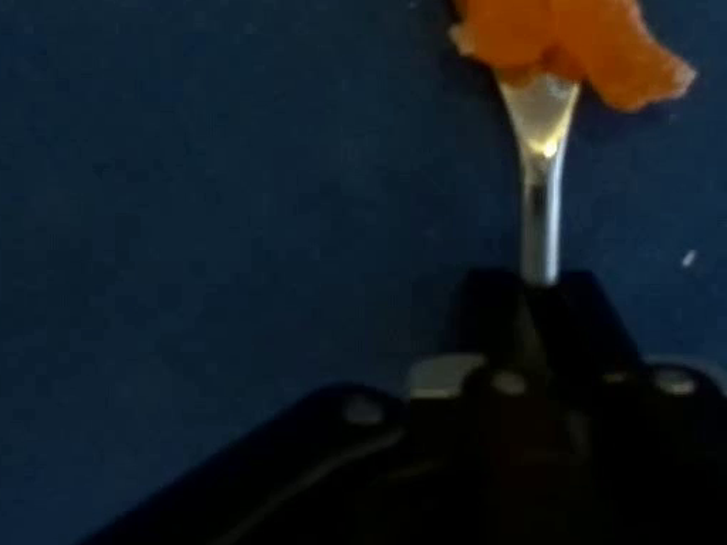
What is the distance between the camera and the metal spoon at (x=544, y=119)?
=> 16.3 cm
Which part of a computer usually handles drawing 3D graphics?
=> The graphics card (GPU)
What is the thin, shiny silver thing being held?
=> A metal utensil
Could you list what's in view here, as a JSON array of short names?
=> ["dark blue surface", "orange piece", "metal utensil", "black gripper"]
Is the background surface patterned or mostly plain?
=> Mostly plain, with a few specks
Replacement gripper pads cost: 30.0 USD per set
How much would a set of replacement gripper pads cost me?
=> A set of replacement gripper pads costs 30.0 USD.
